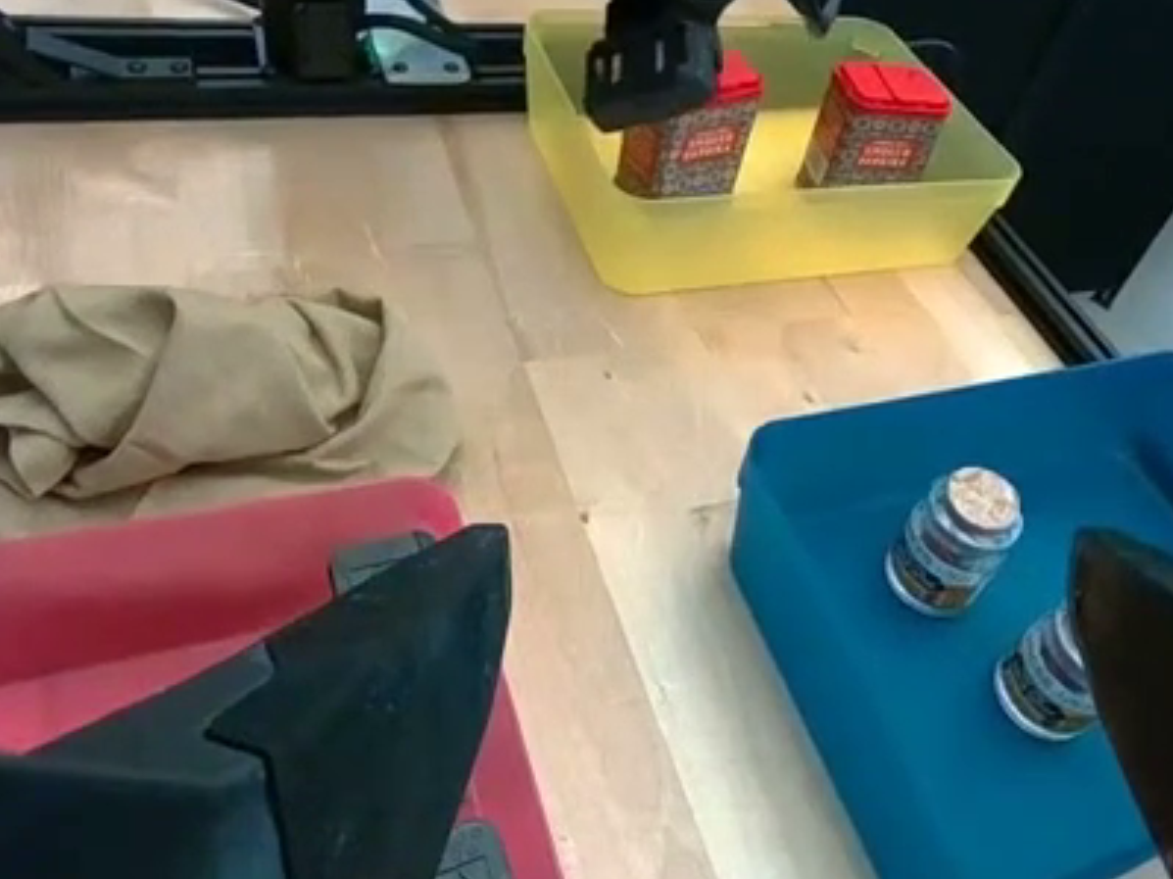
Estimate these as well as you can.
Poking the silver-lidded tin at (945, 557) so it moves toward the image's vertical centre line: left or right side?
Answer: right
Going by the picture, should the silver-lidded tin at (945, 557) be shifted right or left to make it less off-centre?
Answer: left
Which side of the image, left or right, is nearer to the blue tray at (998, 821)?
Answer: right
